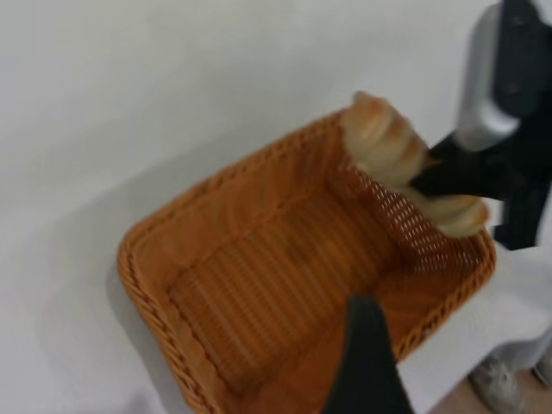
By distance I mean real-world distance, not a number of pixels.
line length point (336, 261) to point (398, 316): 84 mm
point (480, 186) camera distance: 336 mm
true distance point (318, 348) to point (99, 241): 218 mm
